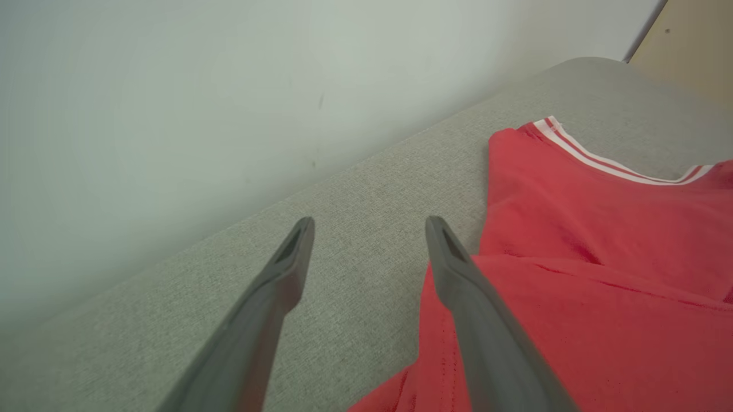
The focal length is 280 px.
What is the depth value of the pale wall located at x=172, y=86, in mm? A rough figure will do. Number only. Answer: 243
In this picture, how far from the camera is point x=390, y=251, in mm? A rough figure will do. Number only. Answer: 213
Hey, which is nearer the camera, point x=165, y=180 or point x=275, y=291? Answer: point x=275, y=291
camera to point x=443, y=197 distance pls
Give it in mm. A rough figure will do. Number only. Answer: 251
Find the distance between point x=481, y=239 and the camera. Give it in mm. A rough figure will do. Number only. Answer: 206
